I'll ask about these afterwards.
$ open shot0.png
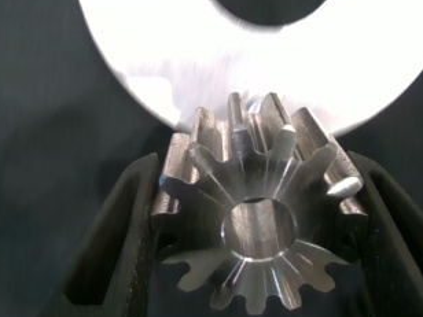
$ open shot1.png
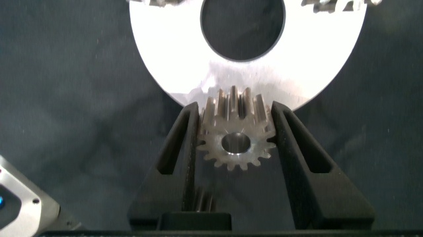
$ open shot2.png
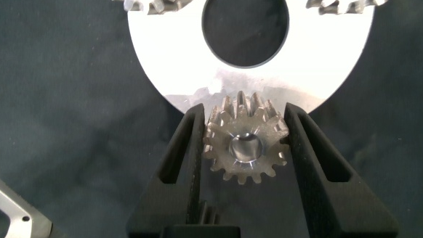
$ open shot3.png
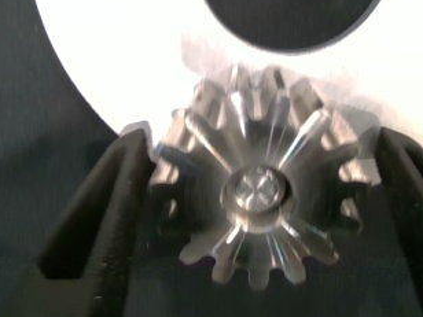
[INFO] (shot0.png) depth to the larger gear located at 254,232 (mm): 110
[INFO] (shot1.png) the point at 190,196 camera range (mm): 80
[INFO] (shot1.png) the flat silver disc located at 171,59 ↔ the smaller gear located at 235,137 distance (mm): 70
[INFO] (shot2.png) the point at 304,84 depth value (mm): 144
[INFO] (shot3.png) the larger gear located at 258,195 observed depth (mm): 107
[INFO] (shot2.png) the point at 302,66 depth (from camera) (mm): 140
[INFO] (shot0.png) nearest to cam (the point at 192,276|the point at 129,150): point at 192,276
